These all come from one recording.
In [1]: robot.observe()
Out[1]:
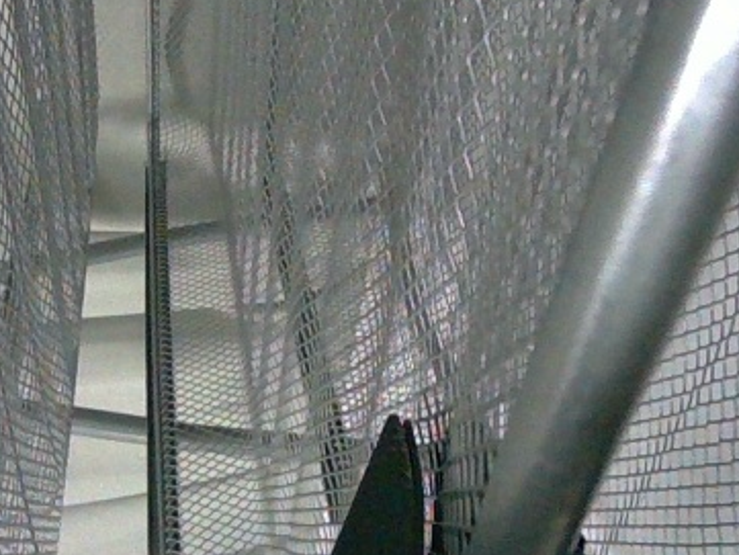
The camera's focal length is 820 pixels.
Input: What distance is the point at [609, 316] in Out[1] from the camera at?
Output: About 6.1 centimetres from the camera.
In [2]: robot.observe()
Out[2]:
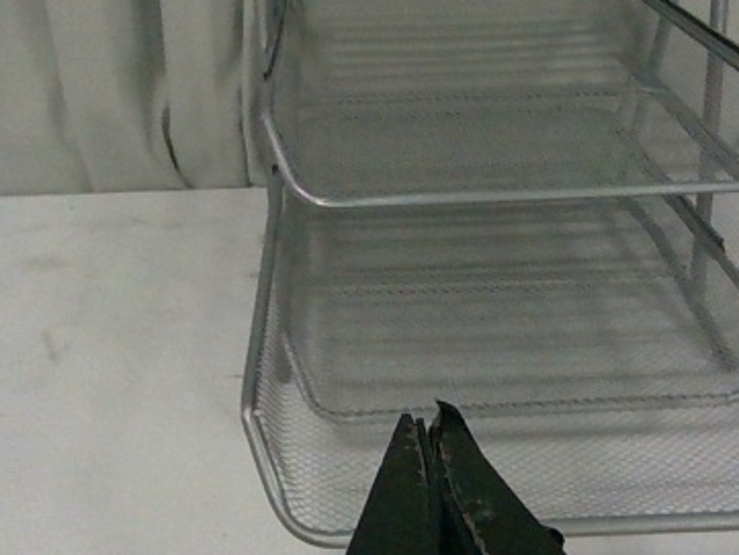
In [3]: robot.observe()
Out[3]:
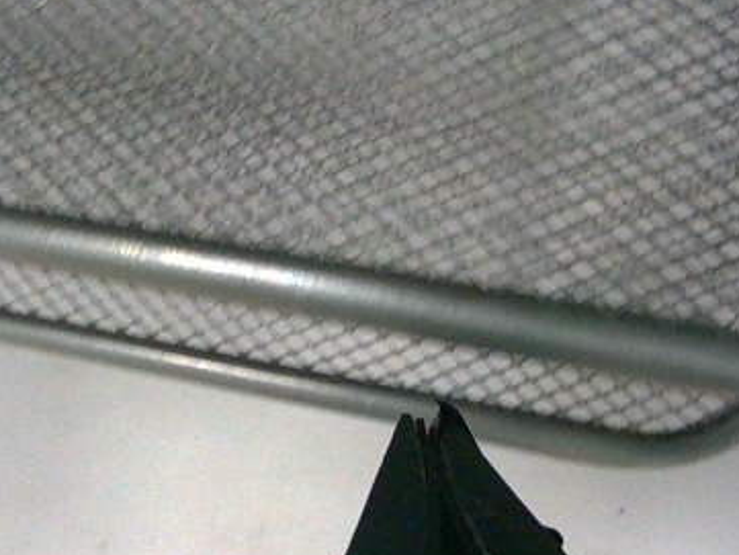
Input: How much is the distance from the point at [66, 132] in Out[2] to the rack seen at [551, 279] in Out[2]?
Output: My estimate is 43.6 centimetres.
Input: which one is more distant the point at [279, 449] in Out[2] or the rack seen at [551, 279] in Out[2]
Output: That's the rack seen at [551, 279] in Out[2].
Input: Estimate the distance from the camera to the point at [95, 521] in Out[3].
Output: It's 18.6 centimetres away.
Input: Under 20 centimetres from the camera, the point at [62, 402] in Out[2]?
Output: no
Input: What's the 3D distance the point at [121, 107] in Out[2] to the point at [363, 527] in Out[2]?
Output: Looks like 65.6 centimetres.
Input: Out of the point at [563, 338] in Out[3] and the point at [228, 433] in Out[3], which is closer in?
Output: The point at [563, 338] in Out[3] is closer.
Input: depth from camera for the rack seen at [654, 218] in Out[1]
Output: 5.8 centimetres from the camera.
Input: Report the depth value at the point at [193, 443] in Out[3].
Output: Around 18.6 centimetres.
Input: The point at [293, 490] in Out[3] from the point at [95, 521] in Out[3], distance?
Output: The distance is about 4.7 centimetres.
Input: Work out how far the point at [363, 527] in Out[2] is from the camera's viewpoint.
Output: The point at [363, 527] in Out[2] sits about 7.8 centimetres away.
